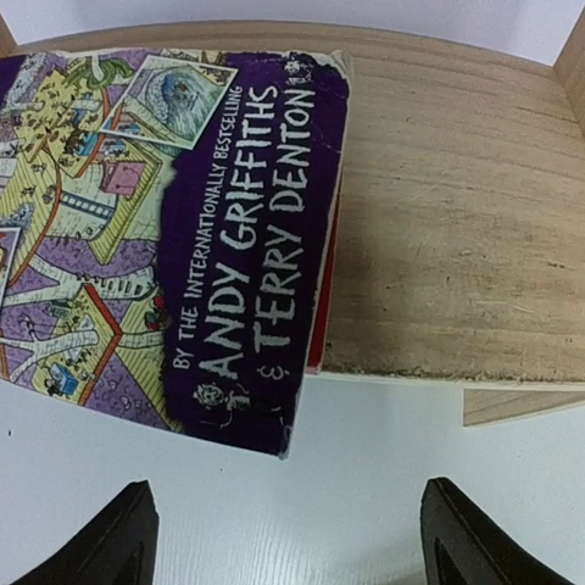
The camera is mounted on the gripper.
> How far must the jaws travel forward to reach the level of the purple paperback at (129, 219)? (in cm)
6 centimeters
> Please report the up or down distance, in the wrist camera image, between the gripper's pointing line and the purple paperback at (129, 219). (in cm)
up: 6 centimeters
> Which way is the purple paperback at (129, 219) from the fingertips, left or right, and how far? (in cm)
left: 5 centimeters
